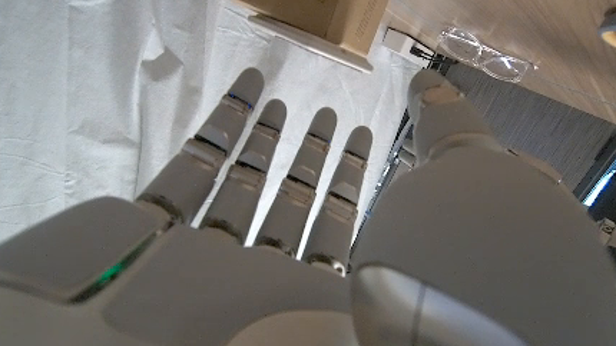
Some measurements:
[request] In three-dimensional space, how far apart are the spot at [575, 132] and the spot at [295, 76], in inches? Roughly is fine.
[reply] 63 in.
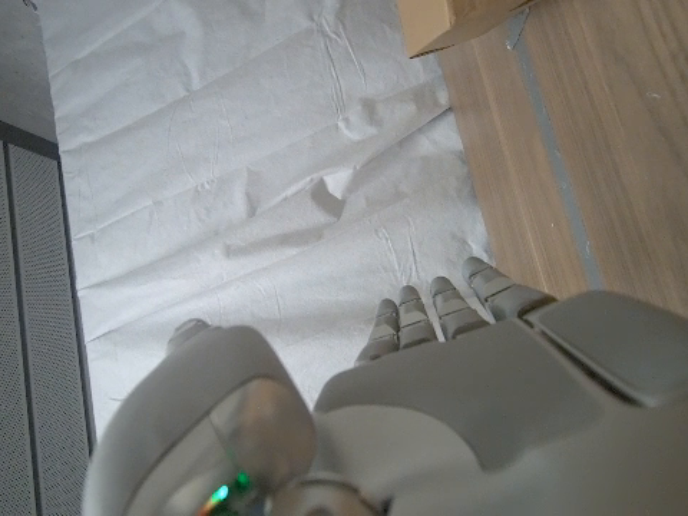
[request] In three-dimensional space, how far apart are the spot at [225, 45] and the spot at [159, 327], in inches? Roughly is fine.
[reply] 22 in.
